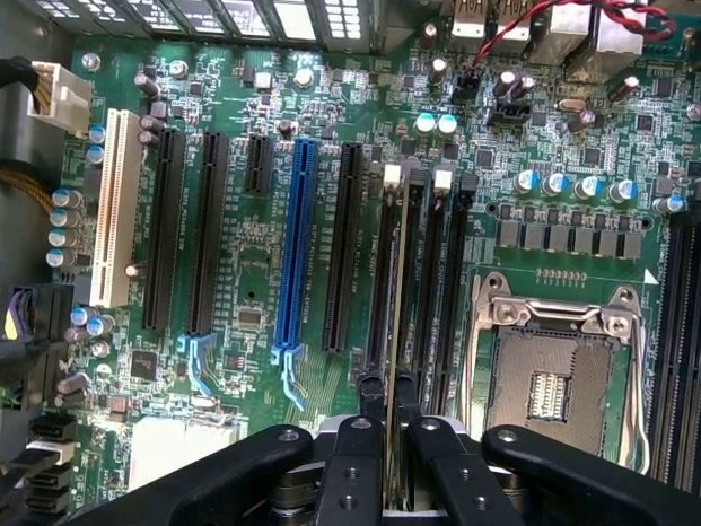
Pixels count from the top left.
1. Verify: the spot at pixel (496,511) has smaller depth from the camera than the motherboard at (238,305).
Yes
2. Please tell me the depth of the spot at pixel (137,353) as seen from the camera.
About 20.3 cm
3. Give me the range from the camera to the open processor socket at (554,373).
About 19.0 cm
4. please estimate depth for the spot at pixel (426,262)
About 19.2 cm
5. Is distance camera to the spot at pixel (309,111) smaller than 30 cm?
Yes
